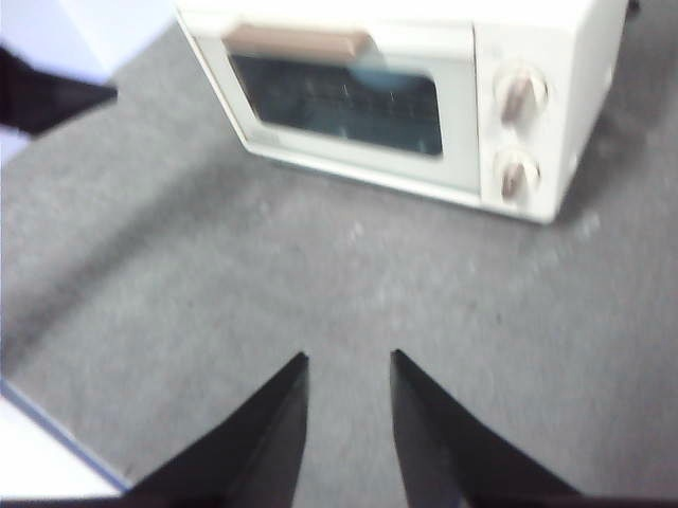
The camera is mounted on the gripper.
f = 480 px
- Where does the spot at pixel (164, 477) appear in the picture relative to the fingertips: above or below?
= Below
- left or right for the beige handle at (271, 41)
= left
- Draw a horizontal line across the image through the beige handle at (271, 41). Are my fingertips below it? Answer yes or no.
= Yes
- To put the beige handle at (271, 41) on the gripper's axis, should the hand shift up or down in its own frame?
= Up
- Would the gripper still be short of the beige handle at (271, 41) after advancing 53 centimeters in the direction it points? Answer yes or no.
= No
